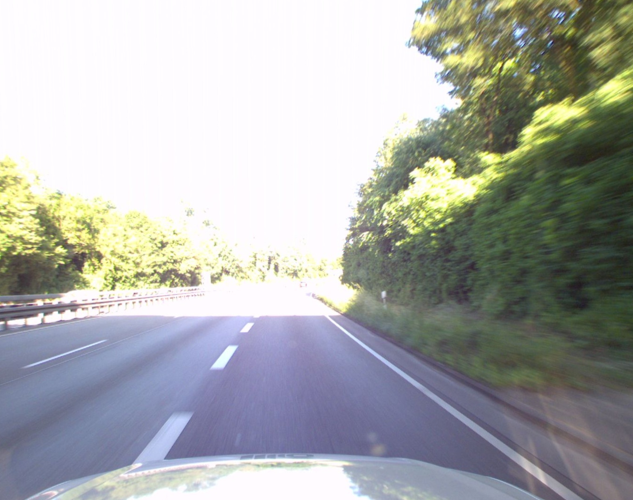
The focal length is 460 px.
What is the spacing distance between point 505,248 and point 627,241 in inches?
167

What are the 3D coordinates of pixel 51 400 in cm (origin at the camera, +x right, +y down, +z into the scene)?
(-355, 198, 564)

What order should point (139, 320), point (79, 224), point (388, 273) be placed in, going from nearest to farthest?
point (139, 320), point (388, 273), point (79, 224)

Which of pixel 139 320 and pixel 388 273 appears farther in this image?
pixel 388 273

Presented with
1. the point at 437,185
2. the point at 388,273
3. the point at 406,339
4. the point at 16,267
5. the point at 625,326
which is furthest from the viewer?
the point at 16,267

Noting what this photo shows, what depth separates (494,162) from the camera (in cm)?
1468

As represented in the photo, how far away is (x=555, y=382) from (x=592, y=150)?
6420 mm

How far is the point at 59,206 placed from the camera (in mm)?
56651

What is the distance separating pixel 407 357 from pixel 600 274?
3812 mm

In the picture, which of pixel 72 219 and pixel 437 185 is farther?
pixel 72 219

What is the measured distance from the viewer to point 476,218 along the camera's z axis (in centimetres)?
1487

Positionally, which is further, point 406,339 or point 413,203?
point 413,203

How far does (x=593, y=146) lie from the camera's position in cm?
1044

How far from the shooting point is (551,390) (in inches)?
233

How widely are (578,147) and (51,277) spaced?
169 ft

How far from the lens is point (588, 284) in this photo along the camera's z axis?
31.2 feet

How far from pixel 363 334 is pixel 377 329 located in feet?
1.88

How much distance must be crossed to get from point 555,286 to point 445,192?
791cm

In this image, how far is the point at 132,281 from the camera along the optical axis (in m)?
67.4

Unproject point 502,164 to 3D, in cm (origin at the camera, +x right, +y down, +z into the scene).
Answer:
(543, -246, 1452)

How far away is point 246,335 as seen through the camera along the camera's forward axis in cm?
1282

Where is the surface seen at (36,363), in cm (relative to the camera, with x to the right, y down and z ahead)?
(-549, 219, 827)

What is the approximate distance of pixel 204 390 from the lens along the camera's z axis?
20.4 ft
